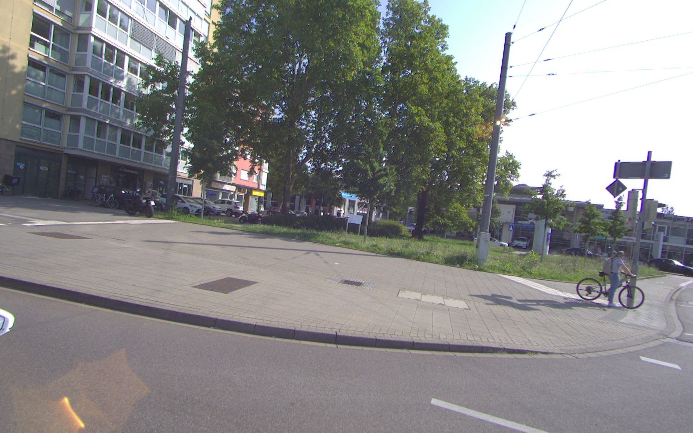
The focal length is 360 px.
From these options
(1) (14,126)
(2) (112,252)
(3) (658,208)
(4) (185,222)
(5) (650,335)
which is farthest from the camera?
(1) (14,126)

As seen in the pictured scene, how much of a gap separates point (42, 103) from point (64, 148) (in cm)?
301

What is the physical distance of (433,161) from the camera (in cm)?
2733

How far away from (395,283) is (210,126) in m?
14.6

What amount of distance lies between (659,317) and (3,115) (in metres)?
32.6

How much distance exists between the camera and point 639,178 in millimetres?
10753

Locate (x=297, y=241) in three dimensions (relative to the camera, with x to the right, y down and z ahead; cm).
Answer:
(-221, 66, 1542)

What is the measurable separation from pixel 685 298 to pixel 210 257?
19.4 m

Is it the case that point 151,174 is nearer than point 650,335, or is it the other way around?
point 650,335

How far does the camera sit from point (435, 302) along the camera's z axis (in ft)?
25.3

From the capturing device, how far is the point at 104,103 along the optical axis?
26.0 meters

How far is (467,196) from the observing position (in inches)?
1258

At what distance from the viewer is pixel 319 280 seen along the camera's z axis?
8.67 metres

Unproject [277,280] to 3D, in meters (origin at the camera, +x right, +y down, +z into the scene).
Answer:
(-1.54, 1.14, 7.70)

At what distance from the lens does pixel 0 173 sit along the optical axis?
849 inches

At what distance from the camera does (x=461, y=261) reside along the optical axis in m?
14.6

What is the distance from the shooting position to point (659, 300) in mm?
13533

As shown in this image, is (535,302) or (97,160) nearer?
(535,302)

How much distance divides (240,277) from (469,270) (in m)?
9.55

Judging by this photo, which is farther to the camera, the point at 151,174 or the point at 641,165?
the point at 151,174

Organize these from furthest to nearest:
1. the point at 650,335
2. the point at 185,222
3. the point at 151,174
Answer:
the point at 151,174, the point at 185,222, the point at 650,335

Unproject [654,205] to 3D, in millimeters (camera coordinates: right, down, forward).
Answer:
(8974, -577, 10423)

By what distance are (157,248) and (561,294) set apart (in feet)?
40.6
